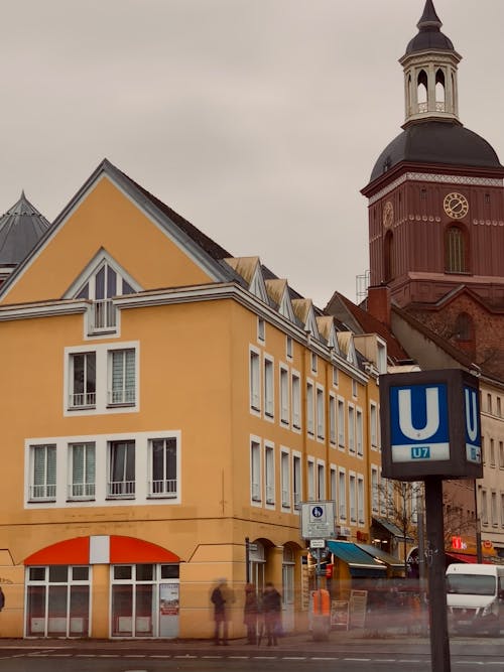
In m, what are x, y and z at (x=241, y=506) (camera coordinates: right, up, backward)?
(-0.34, -5.50, -42.59)

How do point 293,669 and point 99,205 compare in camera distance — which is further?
point 99,205

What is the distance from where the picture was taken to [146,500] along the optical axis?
42844 mm

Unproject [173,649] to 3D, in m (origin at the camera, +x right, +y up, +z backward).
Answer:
(-2.07, -8.29, -34.94)

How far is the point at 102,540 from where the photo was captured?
142ft

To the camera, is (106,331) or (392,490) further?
(392,490)

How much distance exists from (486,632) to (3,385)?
60.8 feet

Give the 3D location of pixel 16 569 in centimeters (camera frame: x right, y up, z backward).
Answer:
(-790, -785, -4431)

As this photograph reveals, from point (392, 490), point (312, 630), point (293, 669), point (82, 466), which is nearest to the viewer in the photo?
point (293, 669)

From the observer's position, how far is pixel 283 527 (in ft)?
156

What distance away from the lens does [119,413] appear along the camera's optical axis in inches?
1736

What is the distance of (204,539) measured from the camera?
41.7m

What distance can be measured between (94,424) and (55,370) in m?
2.61

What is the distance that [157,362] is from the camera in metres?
44.0

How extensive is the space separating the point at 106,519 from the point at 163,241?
375 inches

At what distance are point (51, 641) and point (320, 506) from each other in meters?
9.85

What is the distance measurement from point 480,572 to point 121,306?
1518 cm

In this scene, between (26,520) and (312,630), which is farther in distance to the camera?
(26,520)

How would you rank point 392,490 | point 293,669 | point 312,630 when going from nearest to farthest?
1. point 293,669
2. point 312,630
3. point 392,490

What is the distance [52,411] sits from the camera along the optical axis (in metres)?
45.2

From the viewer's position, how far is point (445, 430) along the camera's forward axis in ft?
38.7

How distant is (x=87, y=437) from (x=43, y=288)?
19.3 feet

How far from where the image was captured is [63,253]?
4638cm
